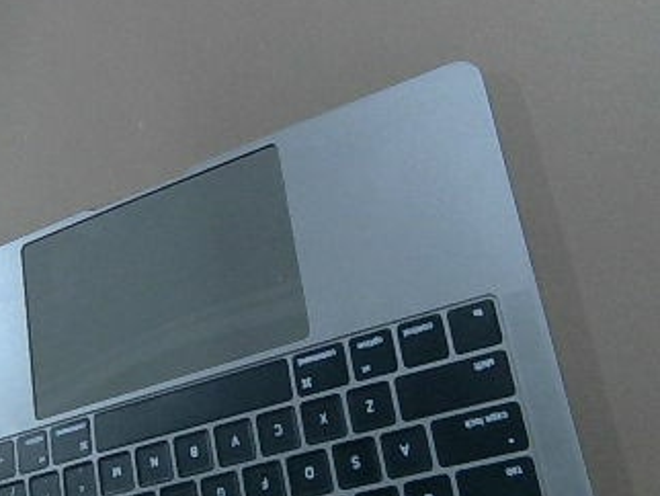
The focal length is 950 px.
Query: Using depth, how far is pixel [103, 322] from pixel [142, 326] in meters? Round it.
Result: 0.02 m.
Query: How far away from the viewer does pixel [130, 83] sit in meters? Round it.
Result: 0.44 m.
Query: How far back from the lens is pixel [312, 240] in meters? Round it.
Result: 0.37 m.
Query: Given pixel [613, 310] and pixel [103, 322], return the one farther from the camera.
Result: Pixel [103, 322].
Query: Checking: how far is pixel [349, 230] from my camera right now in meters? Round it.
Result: 0.37 m.
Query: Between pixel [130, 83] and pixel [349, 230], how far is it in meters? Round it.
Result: 0.15 m.
